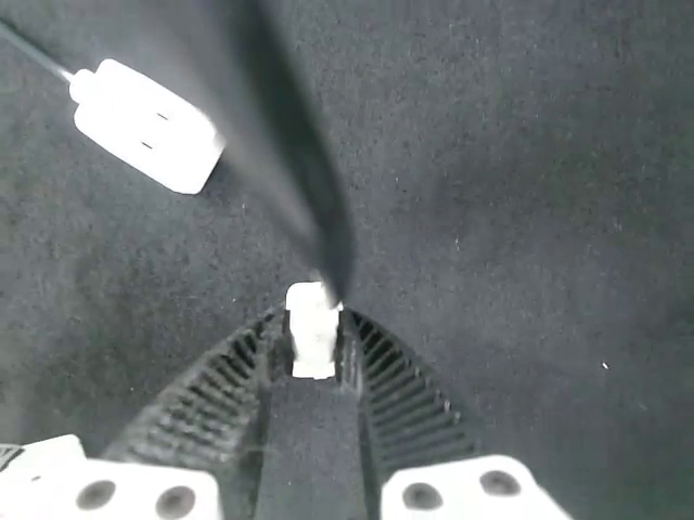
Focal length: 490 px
(1) What distance is the small white plug at [312, 325] from the camera at?
Solution: 12 cm
(2) Can you measure the small white plug at [312, 325] to the spot at [278, 26]?
Solution: 12 cm
(3) What's the distance between the spot at [405, 404] and the spot at [616, 169]?
Solution: 15 cm
(4) Can you tell me whether the spot at [296, 329] or the spot at [120, 378] is closer to the camera?
Solution: the spot at [296, 329]
(5) What's the camera depth reading for the spot at [413, 477]?
Solution: 8 cm
(6) I need to know: is the spot at [616, 169] nearer the camera than the spot at [405, 404] is? Return a boolean.
Solution: false
(7) Distance of the spot at [615, 132] from the lens?
Solution: 19 cm
(8) Checking: how far is the spot at [615, 132] from the spot at [296, 329]?
Solution: 15 cm
